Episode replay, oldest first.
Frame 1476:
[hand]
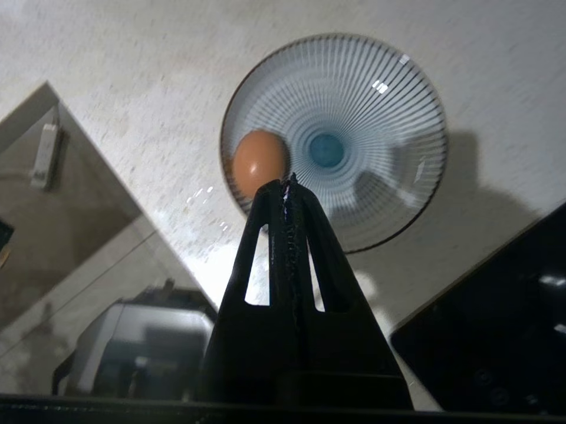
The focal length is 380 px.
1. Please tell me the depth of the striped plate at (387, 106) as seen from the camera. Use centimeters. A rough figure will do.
33cm, roughly.
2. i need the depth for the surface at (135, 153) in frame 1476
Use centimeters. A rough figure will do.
About 36cm from the camera.
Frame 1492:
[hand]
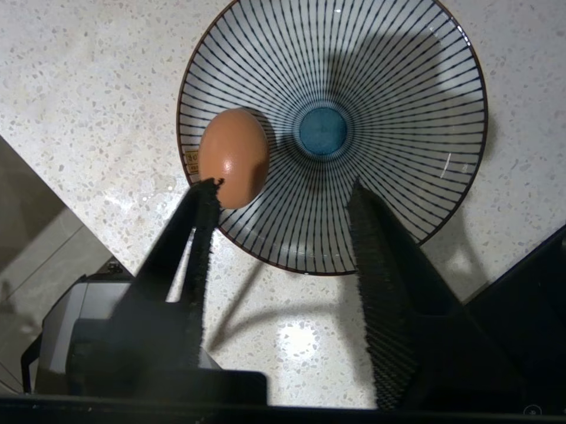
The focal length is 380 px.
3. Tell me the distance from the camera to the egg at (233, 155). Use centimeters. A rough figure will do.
Close to 22cm.
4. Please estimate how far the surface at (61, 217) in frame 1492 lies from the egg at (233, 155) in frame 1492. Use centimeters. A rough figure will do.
They're about 107cm apart.
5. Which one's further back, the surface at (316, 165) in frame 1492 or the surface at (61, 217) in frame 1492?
the surface at (61, 217) in frame 1492
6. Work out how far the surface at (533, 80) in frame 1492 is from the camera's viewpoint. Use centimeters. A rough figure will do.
It's roughly 26cm from the lens.
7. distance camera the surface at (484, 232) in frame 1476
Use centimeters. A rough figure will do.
34cm.
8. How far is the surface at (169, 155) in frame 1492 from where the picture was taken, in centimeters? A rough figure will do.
It's about 26cm away.
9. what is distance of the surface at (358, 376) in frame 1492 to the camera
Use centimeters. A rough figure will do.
It's roughly 29cm from the lens.
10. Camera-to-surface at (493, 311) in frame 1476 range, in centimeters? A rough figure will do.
I'd say 32cm.
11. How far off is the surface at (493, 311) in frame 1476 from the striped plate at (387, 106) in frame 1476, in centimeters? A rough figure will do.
19cm
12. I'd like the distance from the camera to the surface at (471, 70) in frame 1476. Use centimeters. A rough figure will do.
Its depth is about 35cm.
